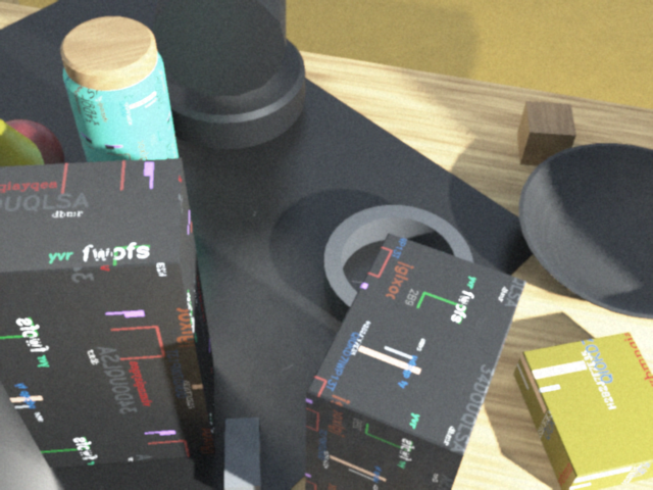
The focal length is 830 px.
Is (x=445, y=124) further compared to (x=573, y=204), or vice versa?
(x=445, y=124)

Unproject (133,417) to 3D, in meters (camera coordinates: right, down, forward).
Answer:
(-0.102, 0.091, 0.440)

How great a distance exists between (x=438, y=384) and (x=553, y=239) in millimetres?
268

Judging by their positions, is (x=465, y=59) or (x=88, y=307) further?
(x=465, y=59)

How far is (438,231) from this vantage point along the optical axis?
0.56 m

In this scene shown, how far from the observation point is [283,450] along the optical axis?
488 mm

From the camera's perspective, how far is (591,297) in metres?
0.54

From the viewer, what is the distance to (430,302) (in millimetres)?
376

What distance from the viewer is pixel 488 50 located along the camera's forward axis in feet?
6.30

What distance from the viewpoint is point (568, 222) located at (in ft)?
1.97

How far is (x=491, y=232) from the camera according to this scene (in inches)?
23.50

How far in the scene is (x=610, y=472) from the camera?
0.46 metres

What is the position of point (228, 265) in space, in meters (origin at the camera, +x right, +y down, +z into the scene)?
(-0.068, 0.014, 0.572)

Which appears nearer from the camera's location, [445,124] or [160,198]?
[160,198]

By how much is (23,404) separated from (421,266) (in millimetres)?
211

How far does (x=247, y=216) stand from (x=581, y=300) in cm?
23.9

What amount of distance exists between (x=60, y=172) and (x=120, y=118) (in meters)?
0.15

